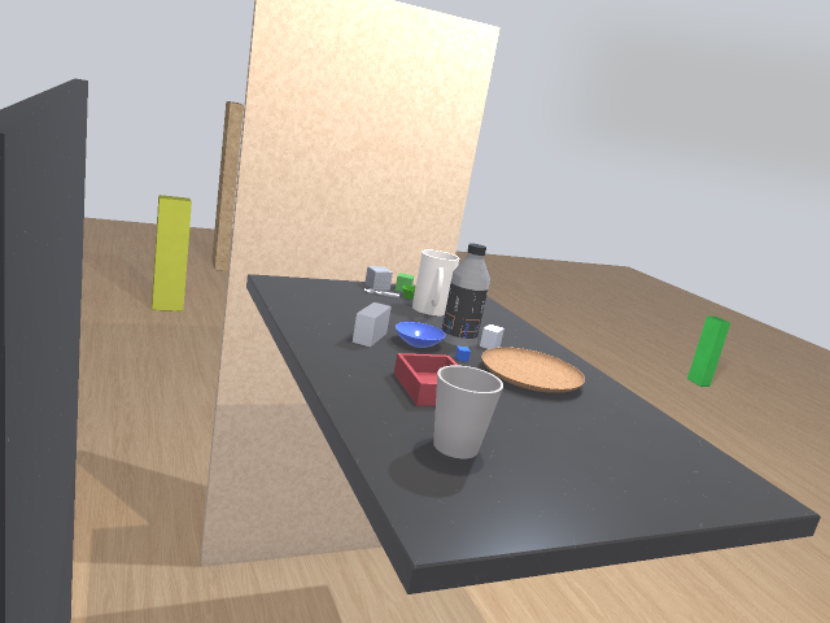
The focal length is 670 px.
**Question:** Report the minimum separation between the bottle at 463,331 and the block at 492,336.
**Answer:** 0.3 in.

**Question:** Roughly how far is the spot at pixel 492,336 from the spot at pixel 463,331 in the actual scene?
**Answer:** 2.0 in.

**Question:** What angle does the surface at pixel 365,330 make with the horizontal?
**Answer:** 90°.

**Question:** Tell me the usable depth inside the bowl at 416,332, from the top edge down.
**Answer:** 0.7 in.

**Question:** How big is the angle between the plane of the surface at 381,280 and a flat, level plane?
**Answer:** 89°.

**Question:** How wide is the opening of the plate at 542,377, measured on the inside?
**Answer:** 6.2 in.

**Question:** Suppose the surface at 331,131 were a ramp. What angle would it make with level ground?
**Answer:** 90°.

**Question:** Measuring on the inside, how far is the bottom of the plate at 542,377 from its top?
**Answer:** 0.5 in.

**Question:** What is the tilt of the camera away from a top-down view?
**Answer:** 73°.

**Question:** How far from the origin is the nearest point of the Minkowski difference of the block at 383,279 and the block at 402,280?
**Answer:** 0.5 in.

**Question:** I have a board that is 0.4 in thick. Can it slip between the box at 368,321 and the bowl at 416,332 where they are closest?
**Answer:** Yes.

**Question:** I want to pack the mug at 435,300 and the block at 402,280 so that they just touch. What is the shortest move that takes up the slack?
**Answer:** 2.6 in.

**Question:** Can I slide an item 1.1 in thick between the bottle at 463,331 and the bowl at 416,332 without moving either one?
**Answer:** No.

